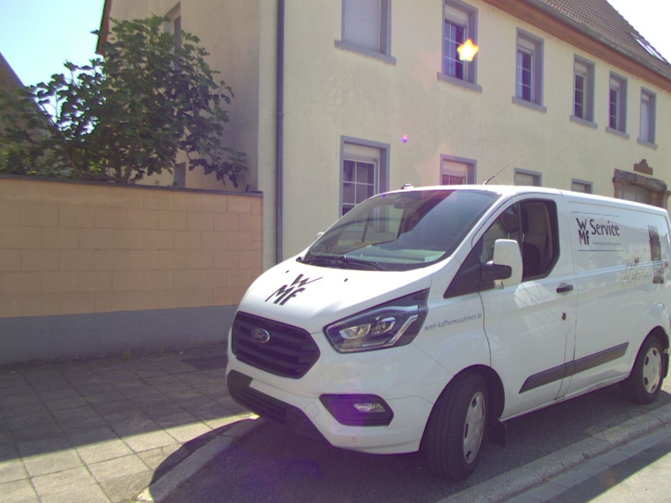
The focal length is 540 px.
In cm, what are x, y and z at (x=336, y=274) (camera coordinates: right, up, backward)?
(1, -15, -365)

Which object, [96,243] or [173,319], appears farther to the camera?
[173,319]

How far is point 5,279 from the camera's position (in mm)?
6058

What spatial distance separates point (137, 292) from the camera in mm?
6882

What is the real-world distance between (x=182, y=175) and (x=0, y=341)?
5431mm

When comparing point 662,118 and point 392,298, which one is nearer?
point 392,298

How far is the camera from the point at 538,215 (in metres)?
4.55

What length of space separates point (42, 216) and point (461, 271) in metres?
5.04

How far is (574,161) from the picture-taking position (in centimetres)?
1309

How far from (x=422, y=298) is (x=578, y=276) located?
1693 mm

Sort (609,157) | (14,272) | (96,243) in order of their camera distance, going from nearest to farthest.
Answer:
(14,272) < (96,243) < (609,157)

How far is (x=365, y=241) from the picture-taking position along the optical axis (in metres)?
4.53

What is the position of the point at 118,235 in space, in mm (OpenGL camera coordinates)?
(-2659, 195, -6748)

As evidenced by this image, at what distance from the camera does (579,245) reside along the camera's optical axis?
4.27 m

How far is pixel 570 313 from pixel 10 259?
5766 millimetres

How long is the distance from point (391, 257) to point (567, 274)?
5.04 ft

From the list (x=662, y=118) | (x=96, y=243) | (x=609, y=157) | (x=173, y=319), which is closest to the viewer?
(x=96, y=243)

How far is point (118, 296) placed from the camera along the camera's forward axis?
22.1ft

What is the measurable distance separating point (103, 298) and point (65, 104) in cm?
231

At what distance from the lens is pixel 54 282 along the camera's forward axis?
6.33 meters

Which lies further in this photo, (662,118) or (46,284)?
(662,118)

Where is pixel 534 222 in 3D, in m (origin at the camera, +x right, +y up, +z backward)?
(1.72, 0.24, -4.58)

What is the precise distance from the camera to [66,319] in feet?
21.0
